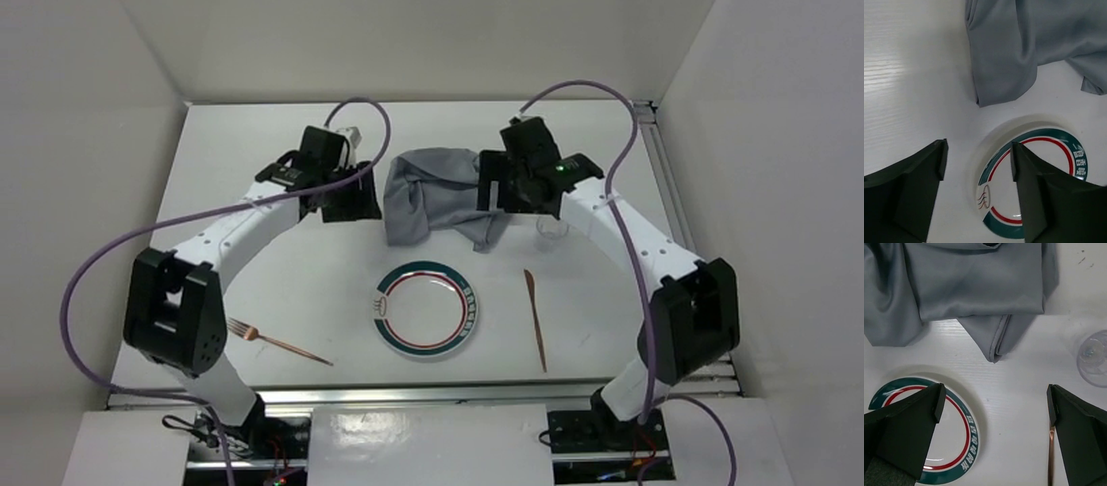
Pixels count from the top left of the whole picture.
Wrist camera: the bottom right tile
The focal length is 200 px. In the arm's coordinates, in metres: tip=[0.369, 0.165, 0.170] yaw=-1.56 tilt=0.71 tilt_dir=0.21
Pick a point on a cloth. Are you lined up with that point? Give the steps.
Cloth: at (963, 288)
Spot straight below the gripper: (1017, 357)
Gap right in the picture ≈ -0.068 m
Gap up in the picture ≈ 0.095 m
Picture right, in the arm's axes = (cos(yaw), sin(yaw)) = (cos(-1.56), sin(-1.56)) = (0.011, -1.000)
Picture up, in the arm's axes = (-sin(yaw), cos(yaw)) = (1.000, 0.011)
Move = gap right · picture right + gap up · picture up = -0.068 · (0.011, -1.000) + 0.095 · (1.000, 0.011) = (0.094, 0.069) m
New position = tip + move = (0.369, 0.165) + (0.094, 0.069) = (0.463, 0.234) m
Length of the move = √(0.094² + 0.069²) = 0.117 m
Lined up (within 0.02 m)? 0.117 ≥ 0.02, so no
